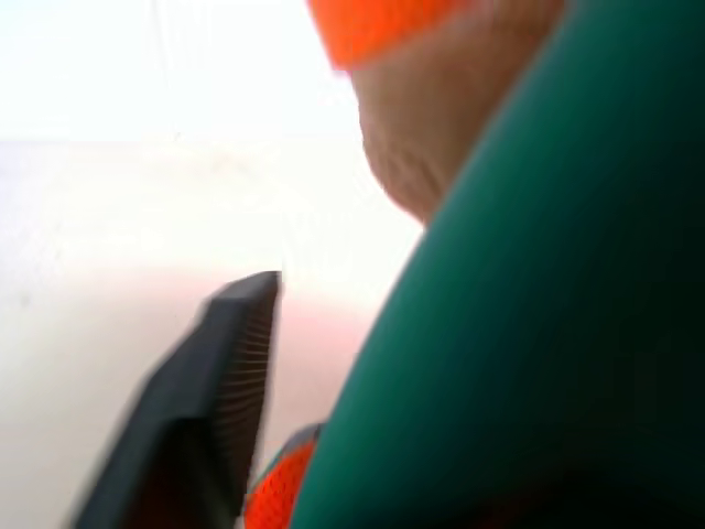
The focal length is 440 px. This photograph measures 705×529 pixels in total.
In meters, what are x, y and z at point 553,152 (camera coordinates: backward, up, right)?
(-0.060, 0.015, 0.029)

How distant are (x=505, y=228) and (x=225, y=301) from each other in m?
0.053

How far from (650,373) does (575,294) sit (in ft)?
0.046

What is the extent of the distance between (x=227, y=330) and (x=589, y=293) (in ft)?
0.184

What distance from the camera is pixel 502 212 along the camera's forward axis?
6.1cm

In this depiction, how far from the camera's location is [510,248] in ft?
0.189

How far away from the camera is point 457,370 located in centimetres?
5.8

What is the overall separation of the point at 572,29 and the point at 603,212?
33 millimetres

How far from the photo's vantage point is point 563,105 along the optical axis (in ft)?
0.202

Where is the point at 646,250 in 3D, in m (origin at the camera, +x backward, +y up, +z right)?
(-0.060, 0.002, 0.042)

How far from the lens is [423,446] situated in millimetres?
58

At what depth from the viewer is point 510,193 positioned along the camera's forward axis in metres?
0.061

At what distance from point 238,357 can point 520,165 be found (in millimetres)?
53

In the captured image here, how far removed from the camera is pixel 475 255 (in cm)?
6.1

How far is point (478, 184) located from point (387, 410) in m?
0.037

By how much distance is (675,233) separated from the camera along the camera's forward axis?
0.199 feet

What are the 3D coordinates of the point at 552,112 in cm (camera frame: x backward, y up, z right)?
(-6.3, 2.2, 3.0)

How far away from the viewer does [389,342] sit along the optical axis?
0.073m
